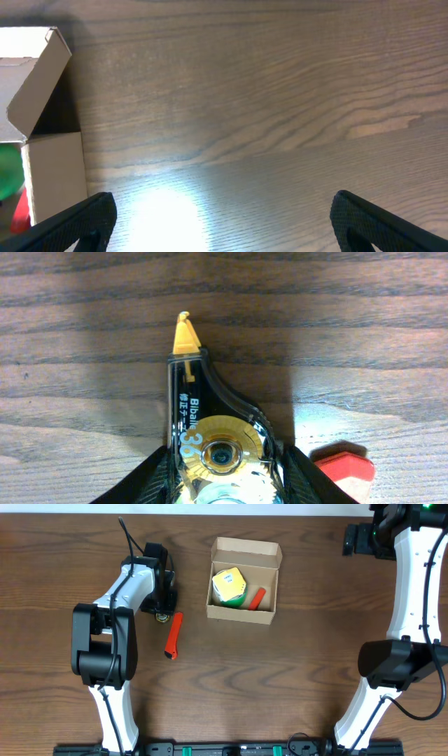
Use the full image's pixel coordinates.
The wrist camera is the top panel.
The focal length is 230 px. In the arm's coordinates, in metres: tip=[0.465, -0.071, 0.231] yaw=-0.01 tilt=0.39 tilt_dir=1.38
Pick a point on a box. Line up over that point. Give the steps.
Box: at (49, 161)
Where the gripper would land: (211, 140)
Error right in the picture ≈ -0.185 m
Error up in the picture ≈ -0.016 m
Picture right, in the arm's axes = (cos(yaw), sin(yaw)) = (cos(-0.01), sin(-0.01)) = (1.000, -0.010)
Picture up, in the arm's axes = (-sin(yaw), cos(yaw)) = (0.010, 1.000)
Move = error right × picture right + error up × picture up = -0.185 × (1.000, -0.010) + (-0.016) × (0.010, 1.000) = (-0.185, -0.014) m
New position = tip + move = (0.465, -0.071) + (-0.185, -0.014) = (0.280, -0.085) m
Distance to move = √((-0.185)² + (-0.014)²) = 0.186 m
Lined up before moving (within 0.02 m)? 0.186 ≥ 0.02, so no
